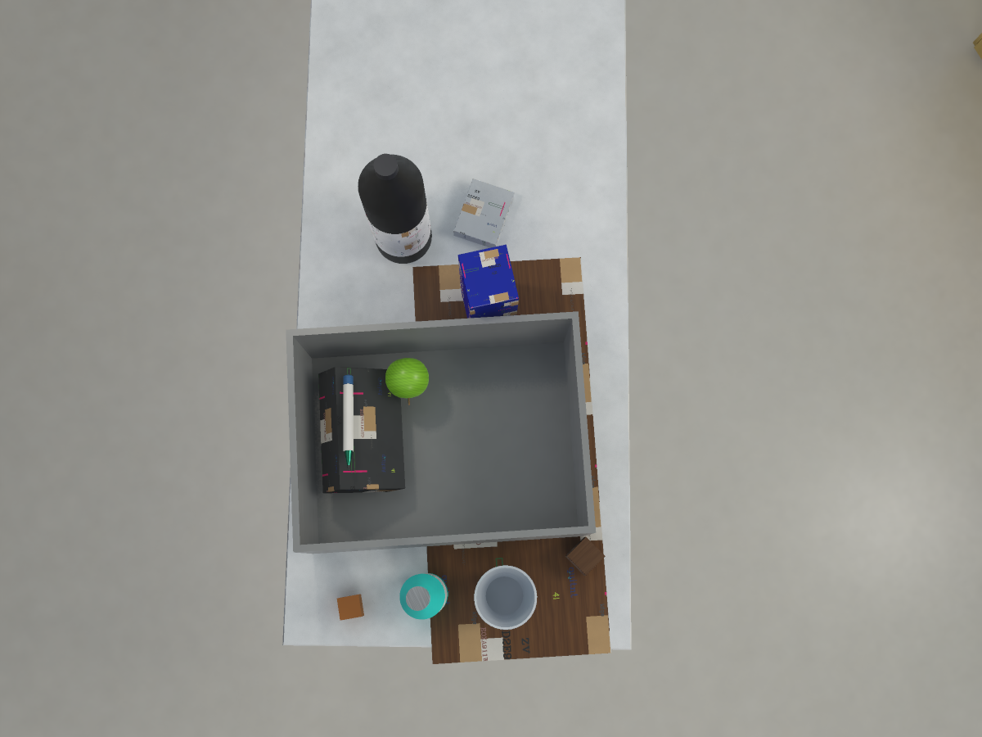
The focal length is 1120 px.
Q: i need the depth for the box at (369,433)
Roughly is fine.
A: 5 feet
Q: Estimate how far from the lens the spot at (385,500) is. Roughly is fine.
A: 5 feet
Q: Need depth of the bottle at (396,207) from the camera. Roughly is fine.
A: 5 feet
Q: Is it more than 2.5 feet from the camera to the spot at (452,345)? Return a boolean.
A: True
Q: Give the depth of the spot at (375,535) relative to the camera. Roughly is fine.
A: 5 feet
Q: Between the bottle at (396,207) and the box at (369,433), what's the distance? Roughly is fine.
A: 1 foot
